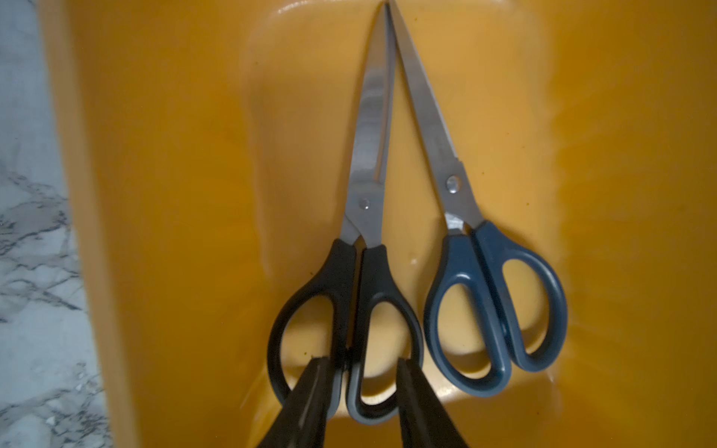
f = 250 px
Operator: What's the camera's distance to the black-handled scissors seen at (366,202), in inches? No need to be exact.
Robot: 4in
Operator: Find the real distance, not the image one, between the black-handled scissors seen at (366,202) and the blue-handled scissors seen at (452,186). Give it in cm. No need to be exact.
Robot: 4cm
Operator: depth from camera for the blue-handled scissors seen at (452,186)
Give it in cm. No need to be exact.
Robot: 12cm
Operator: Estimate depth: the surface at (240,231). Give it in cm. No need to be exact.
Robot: 10cm
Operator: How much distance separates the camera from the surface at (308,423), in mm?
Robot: 69mm
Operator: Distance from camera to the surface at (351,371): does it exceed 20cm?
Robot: Nope
